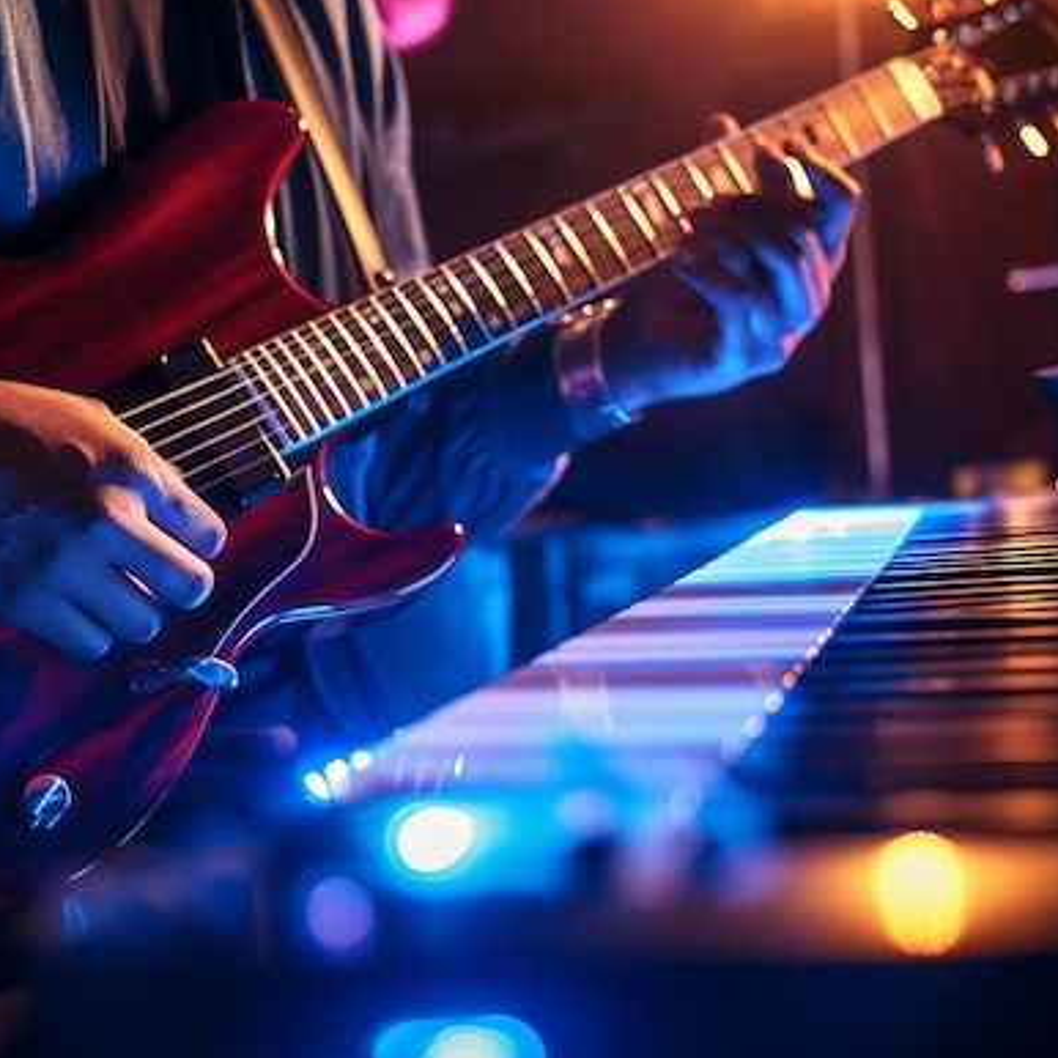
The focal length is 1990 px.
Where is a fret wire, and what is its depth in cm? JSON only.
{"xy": [305, 382], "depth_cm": 112.1}
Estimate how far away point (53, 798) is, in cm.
95.1
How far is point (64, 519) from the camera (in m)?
0.928
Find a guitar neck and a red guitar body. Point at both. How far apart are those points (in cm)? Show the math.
Guitar neck: pixel (552, 261), depth ≈ 131.3 cm
Red guitar body: pixel (6, 672), depth ≈ 96.4 cm
Difference across the image ≈ 37.1 cm
Depth difference = 131.3 − 96.4 = 34.9 cm
Straight-line distance = √(difference across the image² + depth difference²) = √(37.1² + 34.9²) = 50.9 cm
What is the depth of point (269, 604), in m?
1.076
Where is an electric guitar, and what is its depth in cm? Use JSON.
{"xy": [220, 396], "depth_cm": 107.9}
